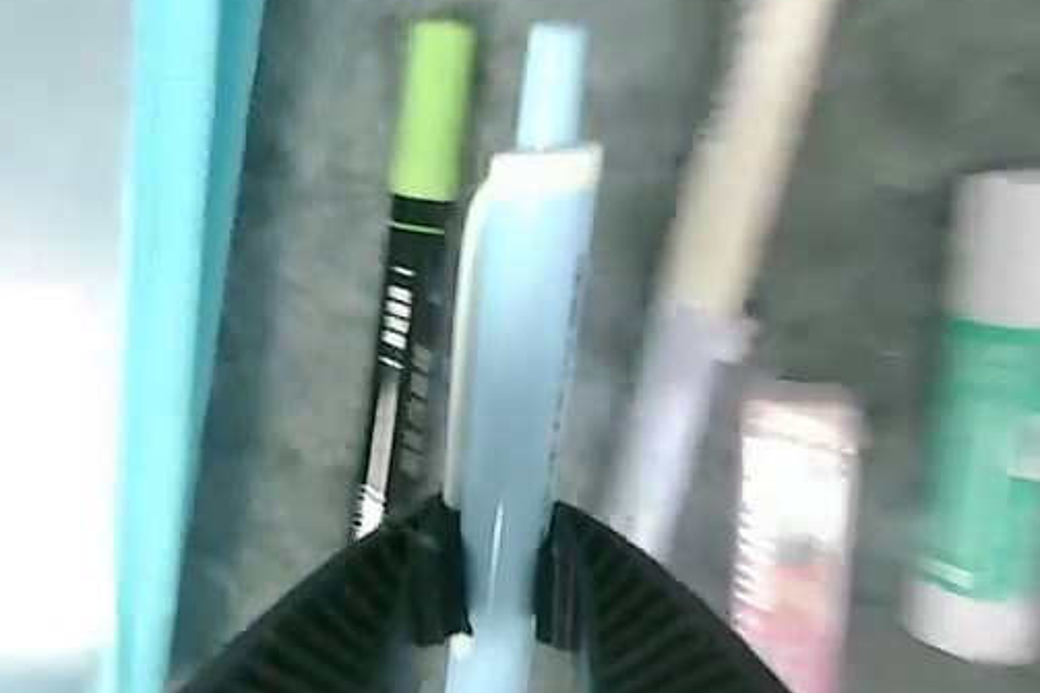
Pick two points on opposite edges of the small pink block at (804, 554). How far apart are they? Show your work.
Actual size: about 1.9 cm
Edges: (735, 550), (850, 557)
Apparent size = sqrt((850 - 735)^2 + (557 - 550)^2) = 115 px
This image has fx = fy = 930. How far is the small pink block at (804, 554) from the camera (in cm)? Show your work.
Depth = focal length * actual size / apparent size = 930 * 1.9 / 115 = 15.4 cm
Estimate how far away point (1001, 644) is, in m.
0.158
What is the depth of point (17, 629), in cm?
18.2
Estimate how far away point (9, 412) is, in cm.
16.7
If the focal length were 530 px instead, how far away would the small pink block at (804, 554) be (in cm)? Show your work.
Depth = focal length * actual size / apparent size = 530 * 1.9 / 115 = 8.8 cm
